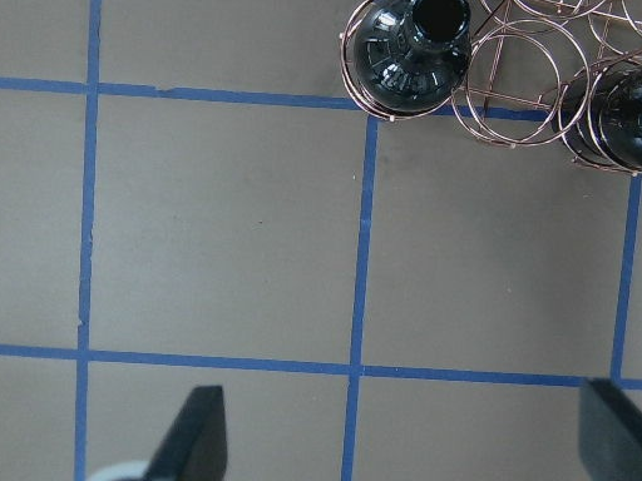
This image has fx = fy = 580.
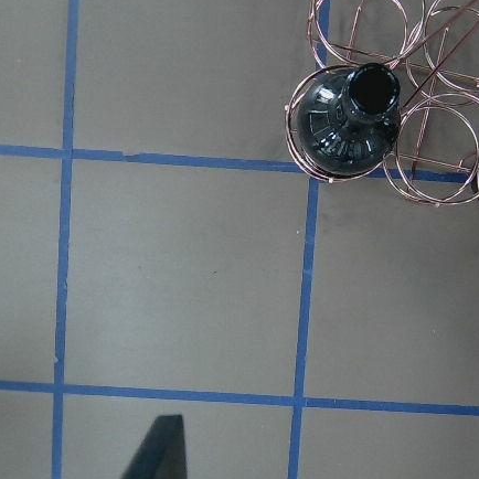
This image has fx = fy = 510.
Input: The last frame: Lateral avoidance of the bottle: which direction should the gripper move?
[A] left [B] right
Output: A
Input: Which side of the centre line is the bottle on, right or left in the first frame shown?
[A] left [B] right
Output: B
